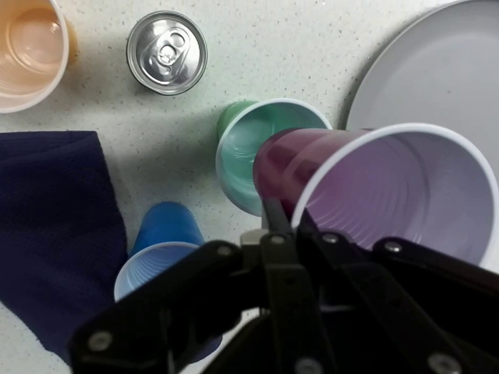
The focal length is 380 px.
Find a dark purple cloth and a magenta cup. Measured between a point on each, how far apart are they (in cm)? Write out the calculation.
Dark purple cloth: pixel (22, 198), depth ≈ 36.4 cm
Magenta cup: pixel (394, 181), depth ≈ 20.9 cm
Gap across the image ≈ 28.2 cm
Depth gap = 36.4 − 20.9 = 15.5 cm
Distance = √(gap across the image² + depth gap²) = √(28.2² + 15.5²) = 32.2 cm
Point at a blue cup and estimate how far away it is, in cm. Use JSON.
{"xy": [167, 224], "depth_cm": 33.7}
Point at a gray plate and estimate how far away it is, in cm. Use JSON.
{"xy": [454, 78], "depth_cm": 39.5}
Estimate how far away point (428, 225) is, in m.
0.19
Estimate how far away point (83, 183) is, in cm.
36.9
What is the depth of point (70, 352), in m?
0.08
